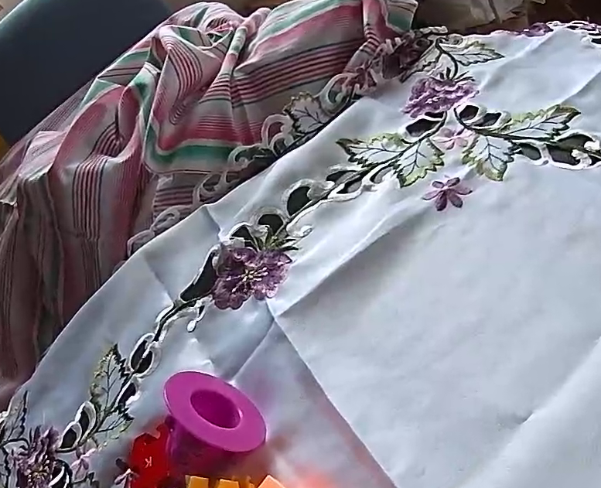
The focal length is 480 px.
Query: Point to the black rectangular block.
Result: Black rectangular block not found.
Query: Distance between the red puzzle block at (x=145, y=462) and the point at (x=282, y=97) please
Measure in inches. Don't use digits.
Result: Thirteen inches.
